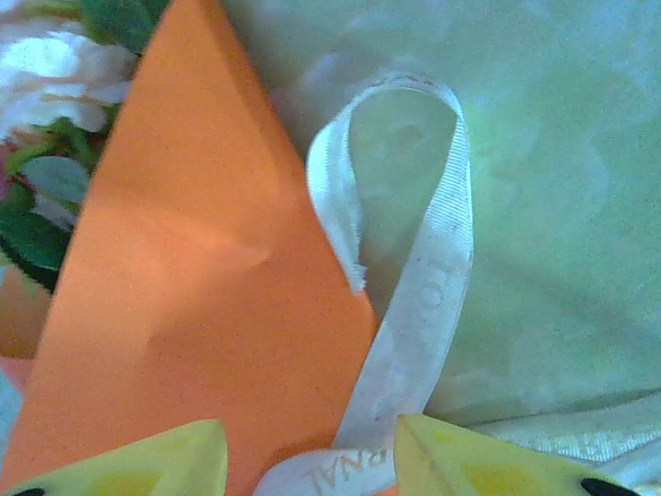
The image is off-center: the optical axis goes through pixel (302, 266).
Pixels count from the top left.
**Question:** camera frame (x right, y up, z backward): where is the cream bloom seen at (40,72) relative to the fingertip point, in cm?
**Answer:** (-9.0, 10.2, -5.4)

